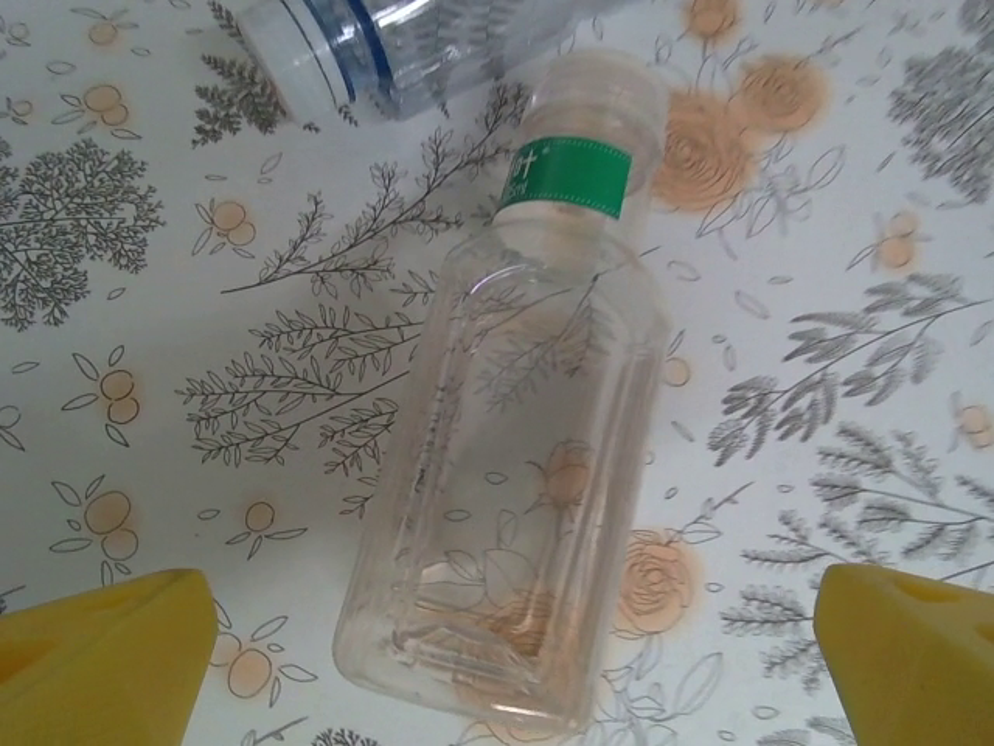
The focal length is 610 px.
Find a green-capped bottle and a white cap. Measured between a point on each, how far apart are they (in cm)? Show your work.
Green-capped bottle: at (477, 614), depth: about 17.3 cm
White cap: at (284, 38), depth: about 15.8 cm
Difference in the image plane: about 16.5 cm
Depth difference = 17.3 - 15.8 = 1.5 cm
Distance = sqrt(difference in the image plane^2 + depth difference^2) = sqrt(16.5^2 + 1.5^2) = 16.6 cm
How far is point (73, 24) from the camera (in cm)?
20.1
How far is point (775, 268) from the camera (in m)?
0.20
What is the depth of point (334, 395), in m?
0.18
